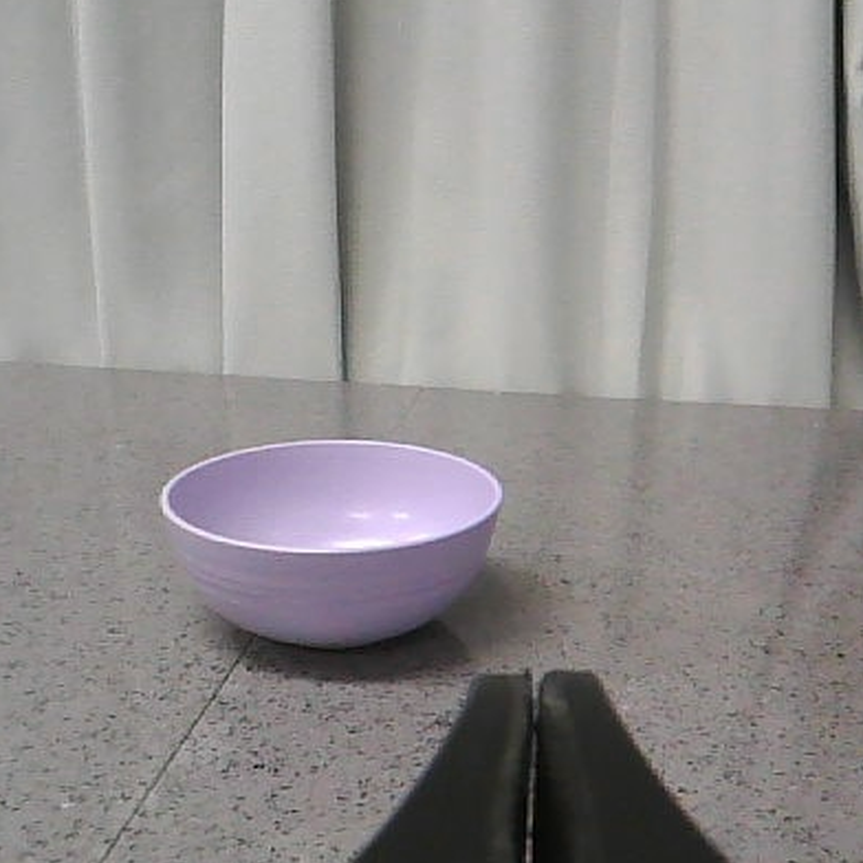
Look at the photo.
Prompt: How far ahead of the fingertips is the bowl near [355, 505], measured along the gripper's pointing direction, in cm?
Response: About 36.2cm.

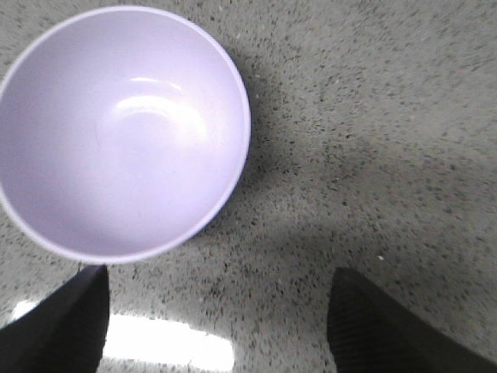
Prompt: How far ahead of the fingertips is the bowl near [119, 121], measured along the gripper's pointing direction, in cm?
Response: About 16.6cm.

